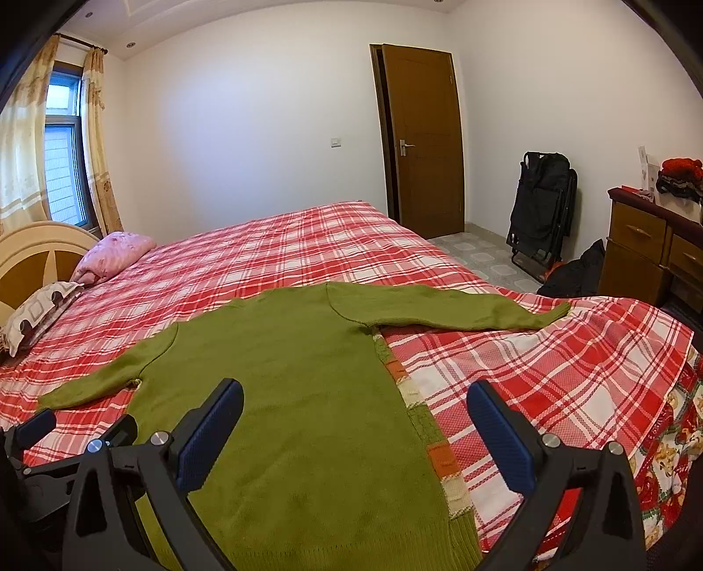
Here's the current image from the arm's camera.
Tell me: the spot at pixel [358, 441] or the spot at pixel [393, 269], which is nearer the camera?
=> the spot at pixel [358, 441]
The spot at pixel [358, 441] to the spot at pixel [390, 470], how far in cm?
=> about 4.7 cm
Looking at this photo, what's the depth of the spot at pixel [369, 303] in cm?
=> about 46.4 cm
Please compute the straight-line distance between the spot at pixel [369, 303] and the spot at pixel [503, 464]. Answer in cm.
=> about 39.9 cm
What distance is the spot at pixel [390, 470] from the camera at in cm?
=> about 22.1 cm
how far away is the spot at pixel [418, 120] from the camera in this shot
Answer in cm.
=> about 205.7 cm
